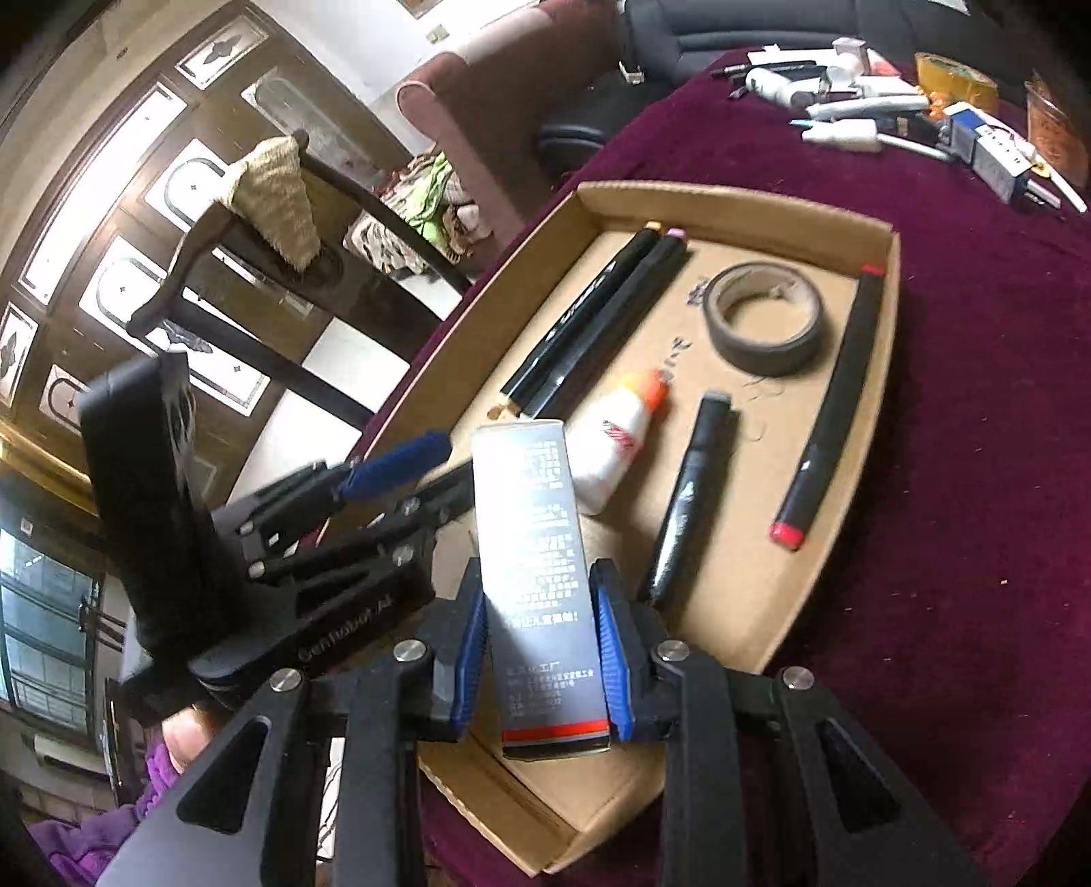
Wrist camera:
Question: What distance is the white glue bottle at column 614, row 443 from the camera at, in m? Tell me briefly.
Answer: I'd say 0.160 metres.

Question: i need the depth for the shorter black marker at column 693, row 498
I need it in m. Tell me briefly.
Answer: About 0.148 metres.

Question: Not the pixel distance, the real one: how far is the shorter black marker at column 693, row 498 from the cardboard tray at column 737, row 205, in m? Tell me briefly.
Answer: 0.159 metres or so.

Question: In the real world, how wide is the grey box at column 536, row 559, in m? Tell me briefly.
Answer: Around 0.026 metres, I'd say.

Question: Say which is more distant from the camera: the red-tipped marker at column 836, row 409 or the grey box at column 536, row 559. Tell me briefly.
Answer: The red-tipped marker is further.

